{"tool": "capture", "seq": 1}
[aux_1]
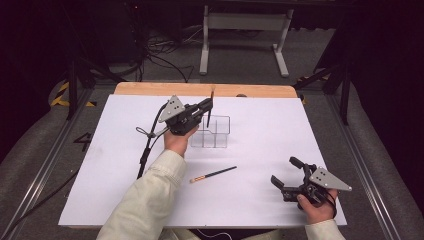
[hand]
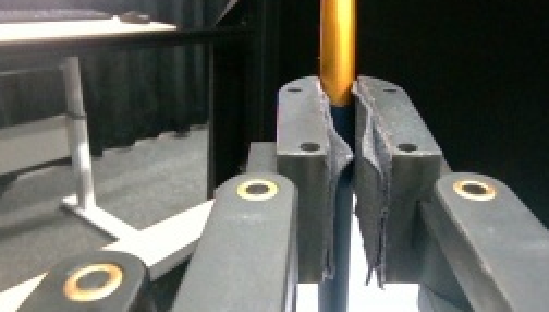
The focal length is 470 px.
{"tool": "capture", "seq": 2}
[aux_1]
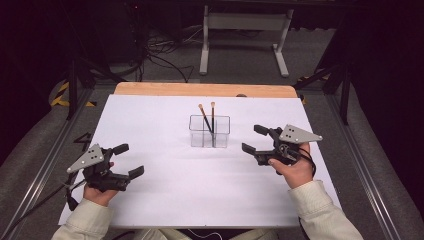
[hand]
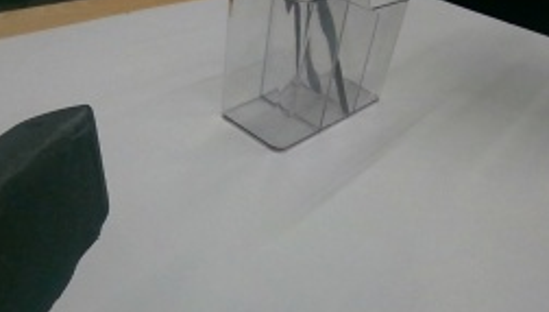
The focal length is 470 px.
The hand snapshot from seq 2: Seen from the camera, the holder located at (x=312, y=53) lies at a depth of 0.28 m.
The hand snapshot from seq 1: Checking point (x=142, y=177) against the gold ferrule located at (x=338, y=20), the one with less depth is the gold ferrule located at (x=338, y=20).
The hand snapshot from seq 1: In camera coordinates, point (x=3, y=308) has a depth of 0.39 m.
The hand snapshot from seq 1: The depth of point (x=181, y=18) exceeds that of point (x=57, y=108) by 0.53 m.
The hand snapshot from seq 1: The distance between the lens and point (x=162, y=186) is 2.16 m.
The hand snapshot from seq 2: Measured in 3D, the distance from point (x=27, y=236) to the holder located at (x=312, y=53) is 0.23 m.
